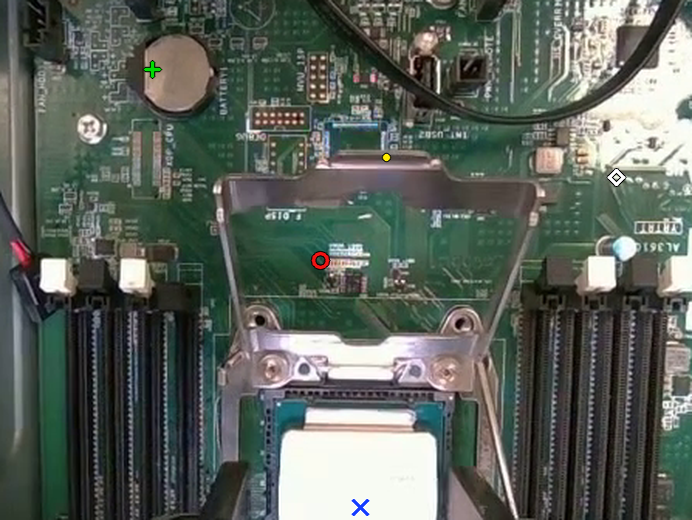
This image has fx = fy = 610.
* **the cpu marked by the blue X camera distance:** 16.0cm
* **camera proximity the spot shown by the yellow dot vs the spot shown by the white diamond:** The spot shown by the yellow dot
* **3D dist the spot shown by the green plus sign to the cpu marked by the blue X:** 13.0cm
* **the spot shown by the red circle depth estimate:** 17.0cm
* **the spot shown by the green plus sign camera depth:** 16.4cm
